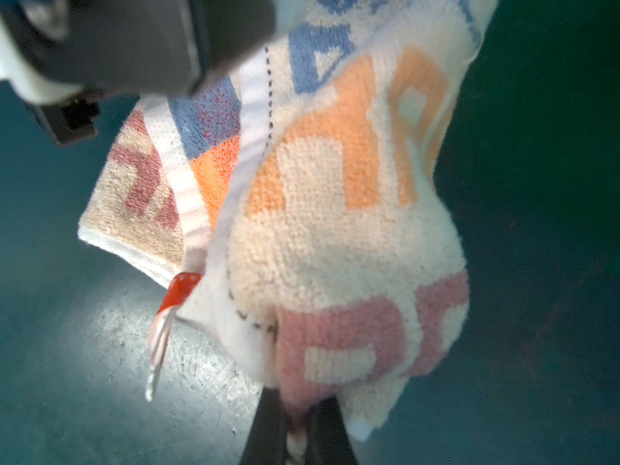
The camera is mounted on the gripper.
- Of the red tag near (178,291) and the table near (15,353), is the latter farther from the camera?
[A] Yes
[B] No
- [A]
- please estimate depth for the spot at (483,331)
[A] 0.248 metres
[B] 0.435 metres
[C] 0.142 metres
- [C]
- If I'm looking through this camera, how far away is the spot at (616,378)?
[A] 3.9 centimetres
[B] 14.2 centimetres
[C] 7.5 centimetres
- [B]
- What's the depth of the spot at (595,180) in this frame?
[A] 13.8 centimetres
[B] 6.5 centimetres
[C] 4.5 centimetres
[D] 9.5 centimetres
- [A]
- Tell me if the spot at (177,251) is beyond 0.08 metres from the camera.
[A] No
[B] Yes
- [B]
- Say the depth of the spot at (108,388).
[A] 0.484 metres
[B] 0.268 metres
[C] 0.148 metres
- [C]
